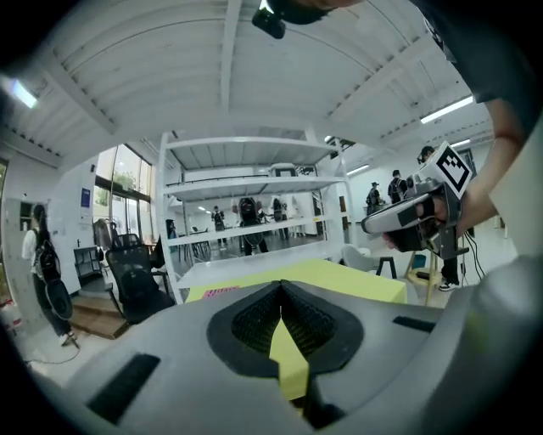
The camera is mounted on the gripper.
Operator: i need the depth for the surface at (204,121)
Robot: It's 60.3 inches away.
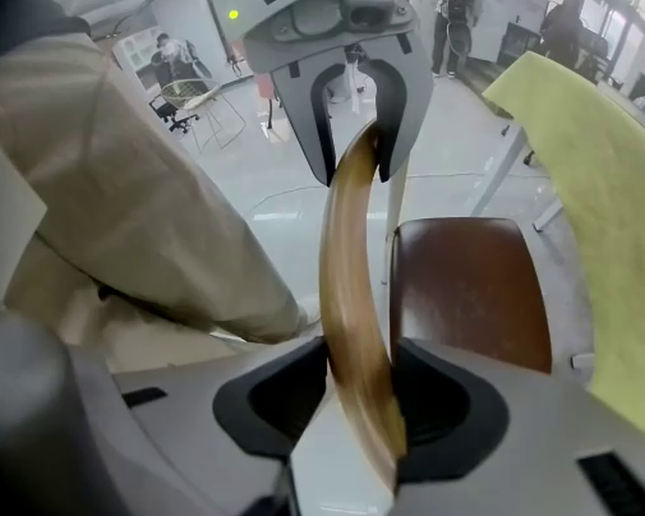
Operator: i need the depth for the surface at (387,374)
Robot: It's 3.4 inches away.
